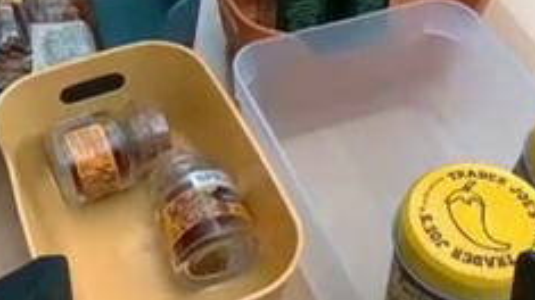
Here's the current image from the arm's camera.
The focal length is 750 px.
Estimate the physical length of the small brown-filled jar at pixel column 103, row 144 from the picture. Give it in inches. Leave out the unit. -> 2.3
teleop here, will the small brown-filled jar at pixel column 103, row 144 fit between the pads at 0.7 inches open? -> no
